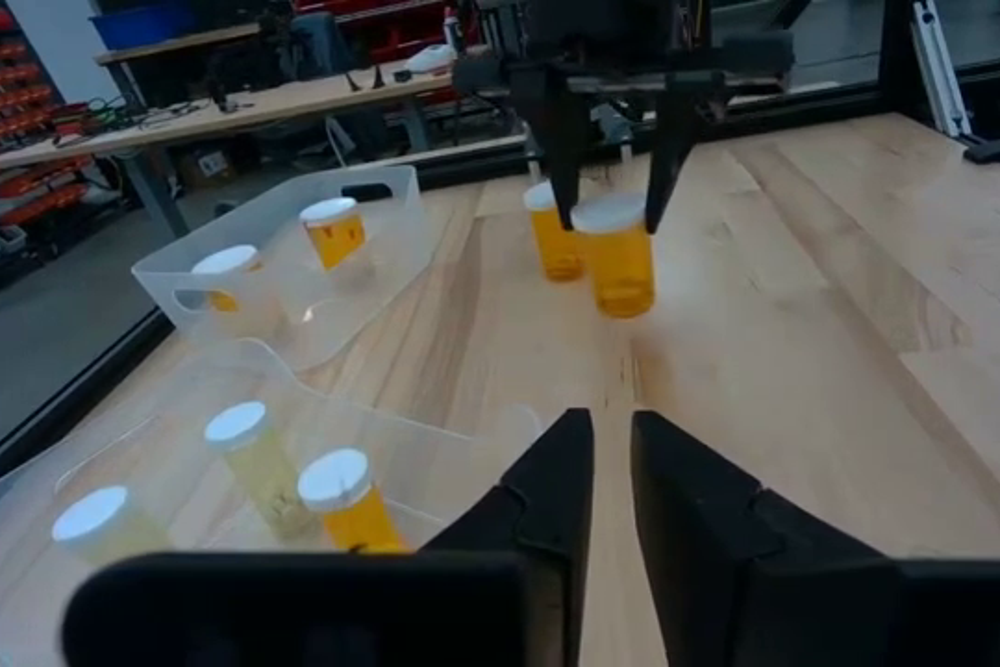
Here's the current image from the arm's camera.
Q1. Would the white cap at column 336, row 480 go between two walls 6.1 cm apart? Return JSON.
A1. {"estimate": true}

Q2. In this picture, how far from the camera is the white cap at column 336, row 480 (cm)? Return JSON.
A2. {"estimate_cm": 22.0}

